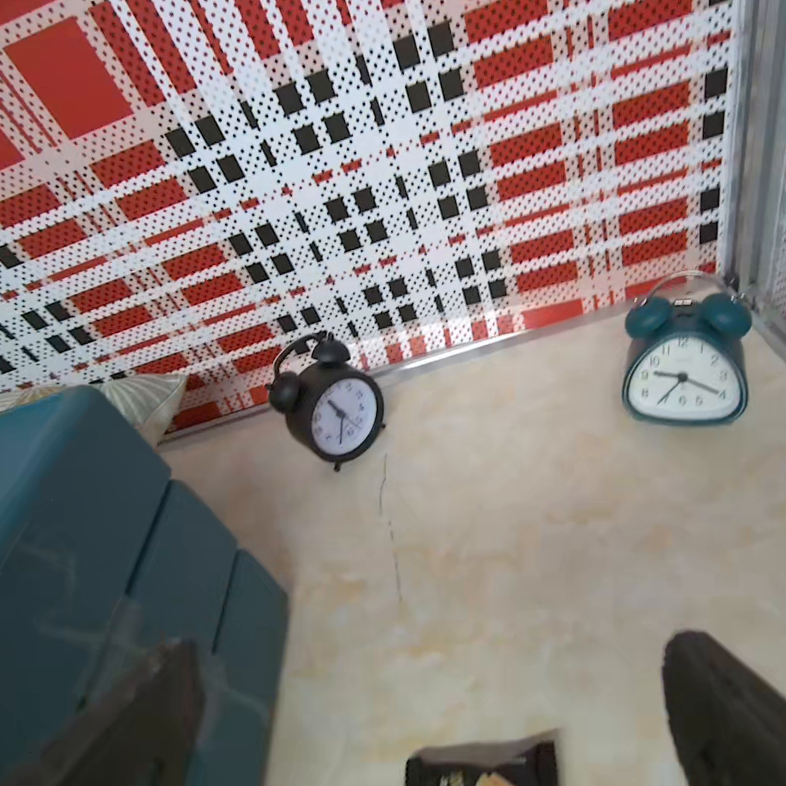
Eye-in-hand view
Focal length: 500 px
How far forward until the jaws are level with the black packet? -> 0.100 m.
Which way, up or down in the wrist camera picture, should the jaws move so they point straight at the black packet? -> Down.
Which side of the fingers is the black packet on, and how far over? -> Right: 0.009 m.
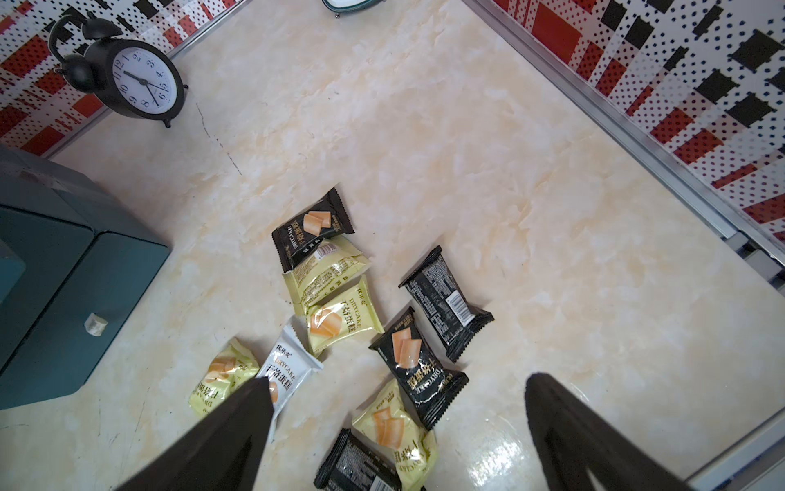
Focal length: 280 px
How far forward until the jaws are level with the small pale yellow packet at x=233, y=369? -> 0.124 m.
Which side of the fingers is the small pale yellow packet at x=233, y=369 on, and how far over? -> Left: 0.159 m.
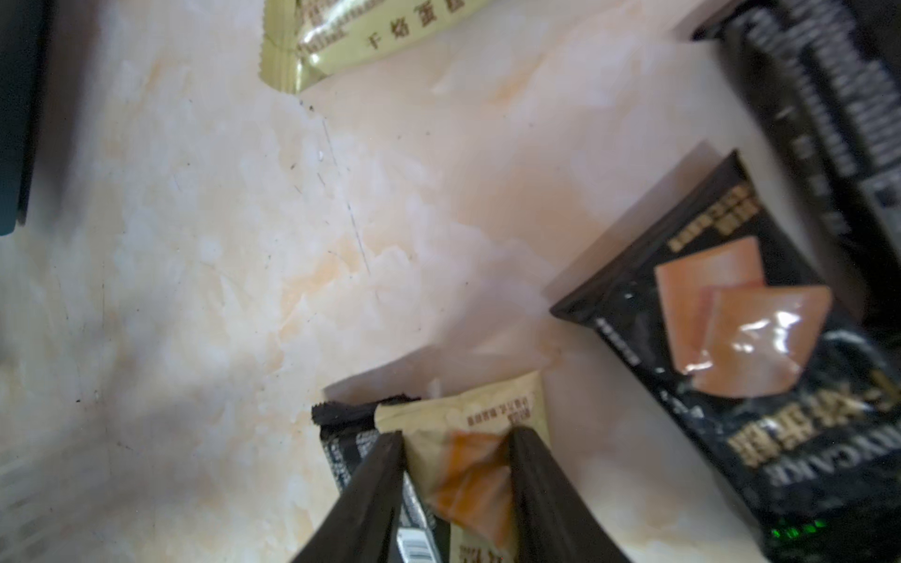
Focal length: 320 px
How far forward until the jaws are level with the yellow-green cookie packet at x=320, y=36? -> 0.042 m.
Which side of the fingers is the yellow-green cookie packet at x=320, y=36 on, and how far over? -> Left: 0.037 m.
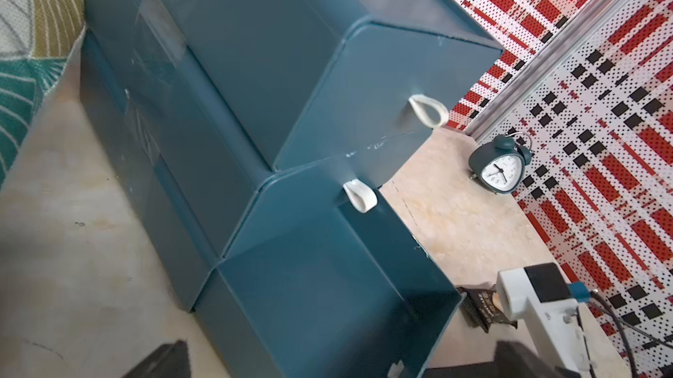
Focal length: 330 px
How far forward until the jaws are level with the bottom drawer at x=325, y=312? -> 0.143 m.
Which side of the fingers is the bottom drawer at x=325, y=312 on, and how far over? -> Left: 0.011 m.
